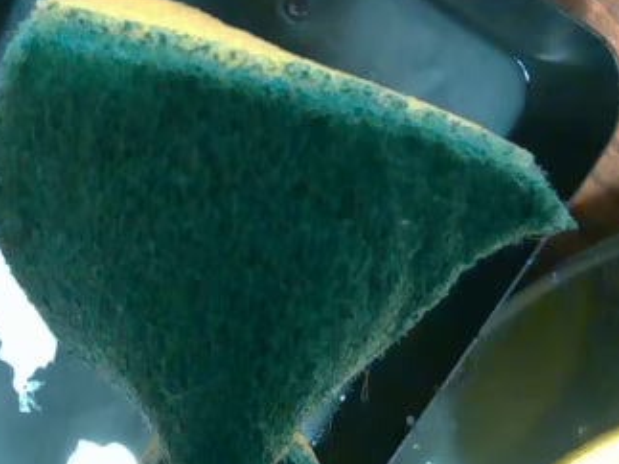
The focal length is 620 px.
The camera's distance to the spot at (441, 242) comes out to 3.0 in.
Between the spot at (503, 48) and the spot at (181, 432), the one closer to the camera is the spot at (181, 432).
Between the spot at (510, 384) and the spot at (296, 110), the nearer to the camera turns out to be the spot at (296, 110).
